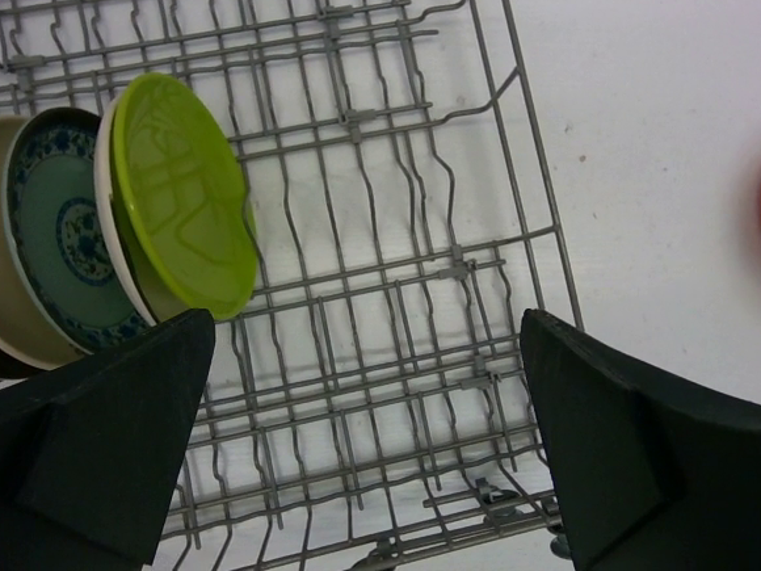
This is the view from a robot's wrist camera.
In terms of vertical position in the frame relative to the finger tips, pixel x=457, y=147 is further up.
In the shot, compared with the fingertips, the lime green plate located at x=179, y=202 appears higher.
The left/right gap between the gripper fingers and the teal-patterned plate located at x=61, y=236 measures 175 millimeters to the left.
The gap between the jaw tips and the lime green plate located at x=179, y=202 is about 188 millimeters.
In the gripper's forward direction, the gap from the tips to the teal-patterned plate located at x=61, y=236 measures 109 millimeters.
